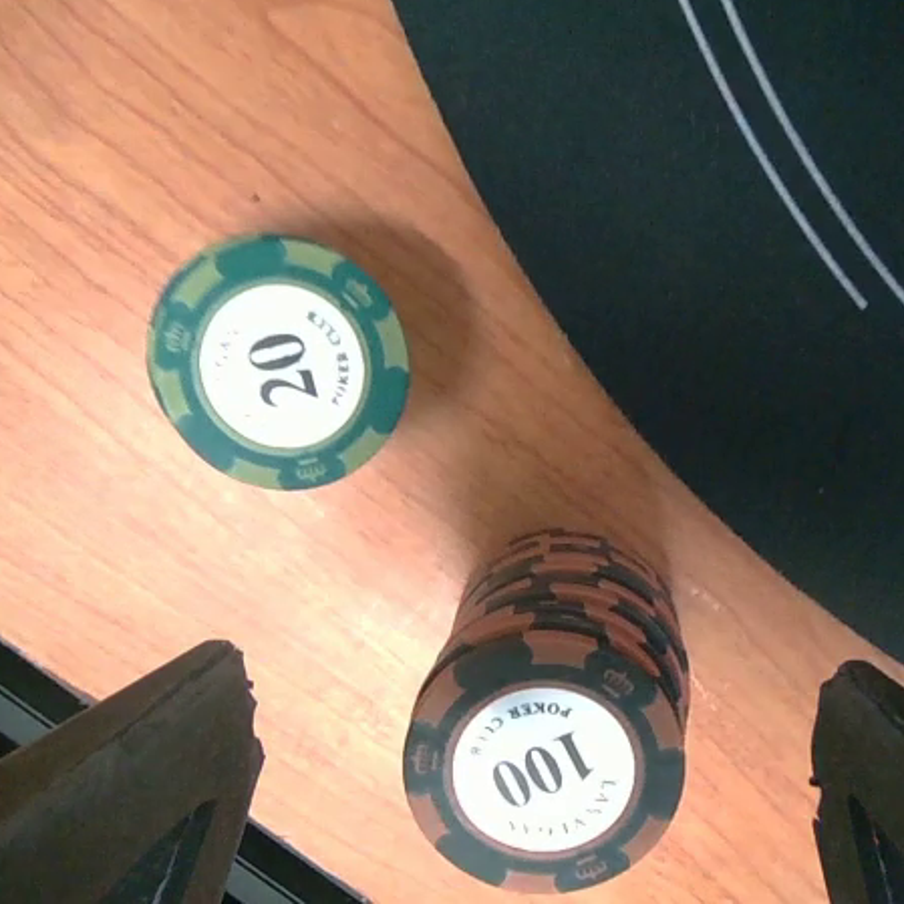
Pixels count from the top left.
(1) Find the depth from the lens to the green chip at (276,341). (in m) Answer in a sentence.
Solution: The green chip at (276,341) lies at roughly 0.124 m from the camera.
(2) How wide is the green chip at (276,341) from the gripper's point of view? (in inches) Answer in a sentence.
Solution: The real width of the green chip at (276,341) is roughly 1.6 in.
